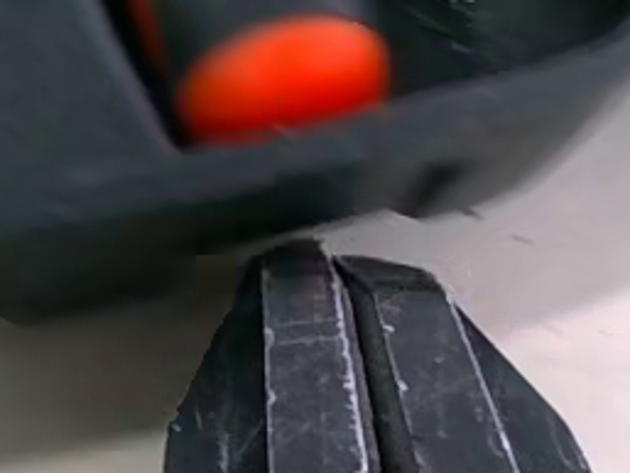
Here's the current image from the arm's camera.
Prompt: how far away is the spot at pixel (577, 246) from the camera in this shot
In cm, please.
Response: Roughly 11.7 cm.

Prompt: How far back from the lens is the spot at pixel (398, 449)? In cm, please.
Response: Roughly 6.8 cm.

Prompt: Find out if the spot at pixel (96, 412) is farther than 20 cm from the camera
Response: No.

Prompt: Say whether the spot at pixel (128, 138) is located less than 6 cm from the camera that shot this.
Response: No.

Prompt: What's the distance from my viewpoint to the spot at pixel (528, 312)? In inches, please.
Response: Roughly 4.4 in.

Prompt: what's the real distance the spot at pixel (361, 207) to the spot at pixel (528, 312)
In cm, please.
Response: Roughly 2.9 cm.

